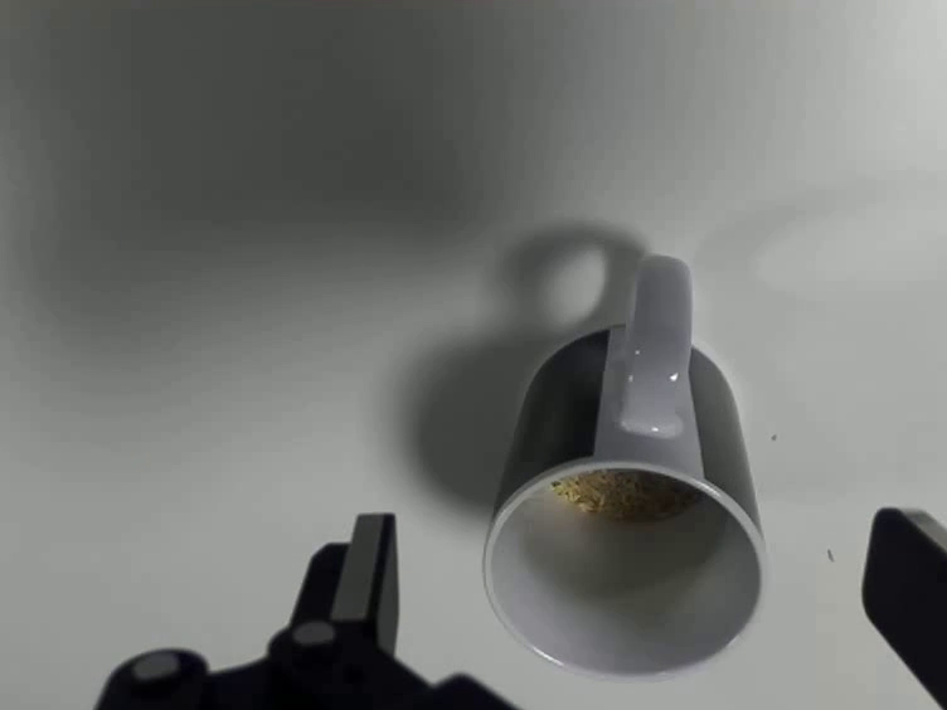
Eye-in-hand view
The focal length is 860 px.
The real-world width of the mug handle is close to 2 centimetres.
